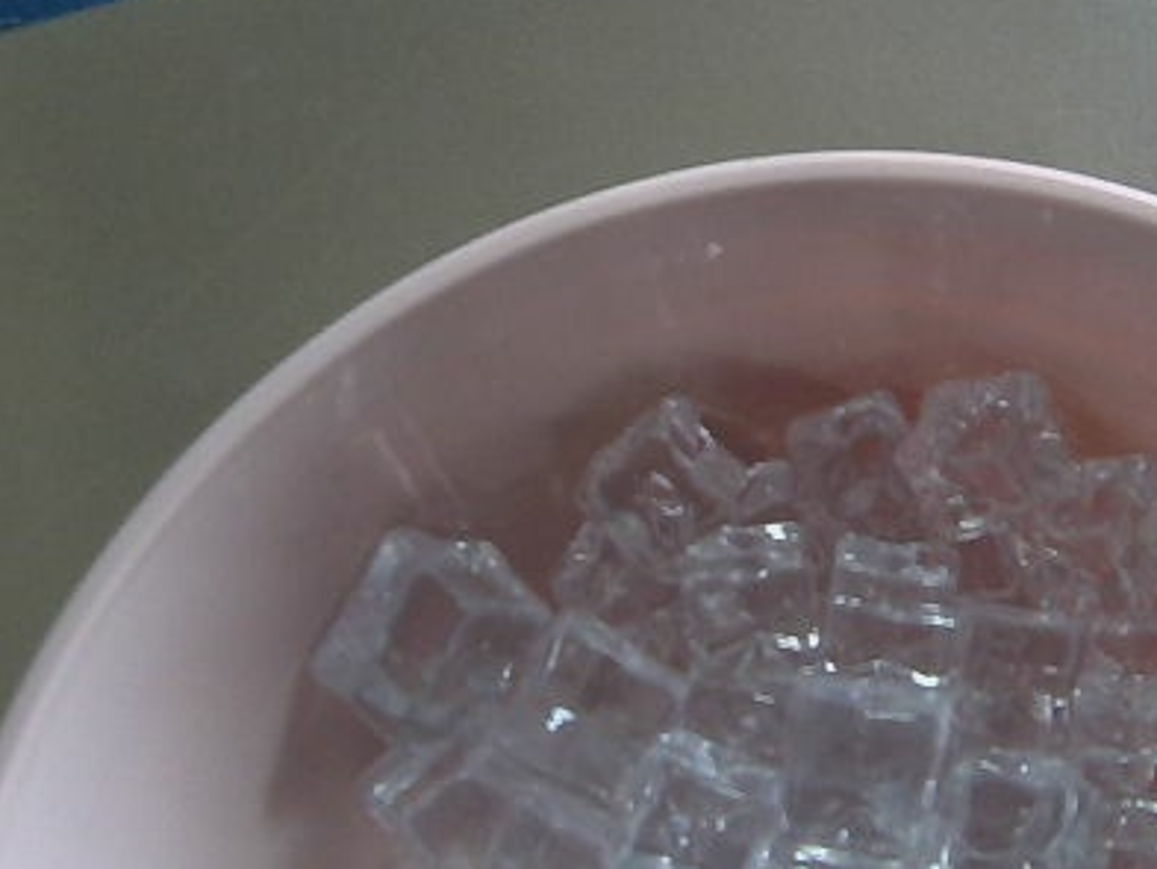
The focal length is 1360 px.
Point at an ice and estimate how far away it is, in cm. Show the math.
Pixel: (440, 620)
Opposite edges: (377, 726), (487, 545)
Size in the image = √((487 - 377)² + (726 - 545)²) = 212 px
Real size ≈ 3.0 cm
Distance from the camera = focal length · real size / size in the image = 1360 · 3.0 / 212 = 19.2 cm
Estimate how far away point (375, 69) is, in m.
0.261
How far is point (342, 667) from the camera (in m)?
0.198
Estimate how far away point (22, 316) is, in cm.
25.6
